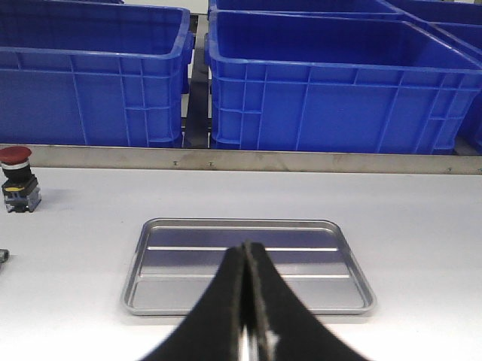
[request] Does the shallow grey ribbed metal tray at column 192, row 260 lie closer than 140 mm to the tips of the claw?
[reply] no
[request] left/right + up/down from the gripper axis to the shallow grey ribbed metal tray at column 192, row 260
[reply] left: 54 mm; down: 158 mm
